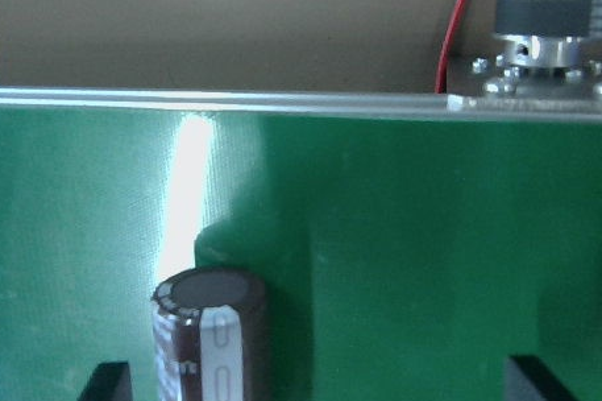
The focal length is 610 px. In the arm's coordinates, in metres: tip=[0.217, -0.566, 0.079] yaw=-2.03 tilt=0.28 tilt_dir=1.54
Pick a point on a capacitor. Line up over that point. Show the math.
Capacitor: pixel (212, 371)
Spot straight below the gripper: (318, 358)
Offset right in the image ≈ -0.023 m
Offset up in the image ≈ 0.005 m (as if seen from straight overhead; perspective puts the point's pixel below the landing spot)
Image right, in the arm's axes = (cos(yaw), sin(yaw)) = (cos(-2.03), sin(-2.03)) = (-0.443, -0.896)
Image up, in the arm's axes = (-sin(yaw), cos(yaw)) = (0.896, -0.443)
Move = offset right · image right + offset up · image up = -0.023 · (-0.443, -0.896) + 0.005 · (0.896, -0.443) = (0.015, 0.018) m
New position = tip + move = (0.217, -0.566) + (0.015, 0.018) = (0.232, -0.548) m
Length of the move = √(0.015² + 0.018²) = 0.023 m
Lined up before the move (within 0.02 m)? 0.023 ≥ 0.02, so no
